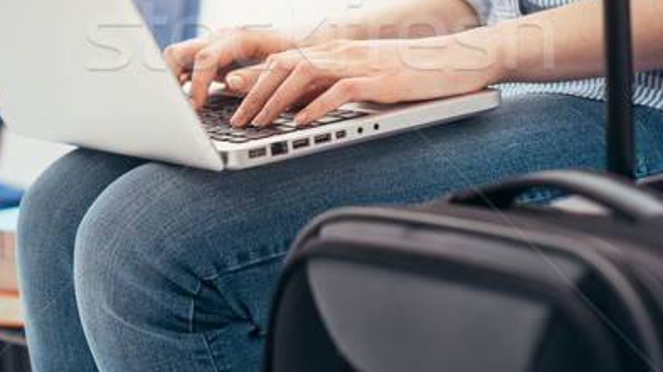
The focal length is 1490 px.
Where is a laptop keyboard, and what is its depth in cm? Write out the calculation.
Position in the image: (246, 133)
Edges: (201, 120), (365, 115)
Size in pixels = sqrt((365 - 201)^2 + (120 - 115)^2) = 164 px
Physical size ≈ 11.2 cm
Distance = focal length * physical size / size in pixels = 1490 * 11.2 / 164 = 101.8 cm
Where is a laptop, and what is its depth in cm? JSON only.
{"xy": [61, 19], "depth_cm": 90.6}
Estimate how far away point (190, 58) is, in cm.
109.8
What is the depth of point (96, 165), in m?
1.061
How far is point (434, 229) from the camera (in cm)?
71.9
